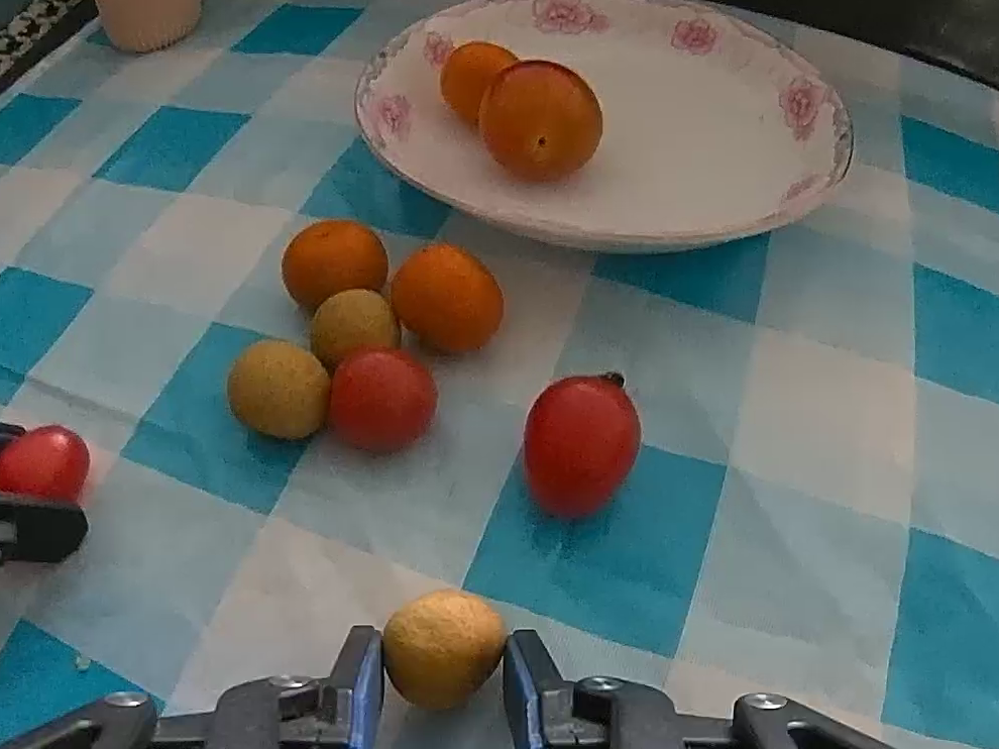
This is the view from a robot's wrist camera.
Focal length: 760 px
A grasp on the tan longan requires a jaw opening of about 0.024 m.
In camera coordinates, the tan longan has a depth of 0.136 m.
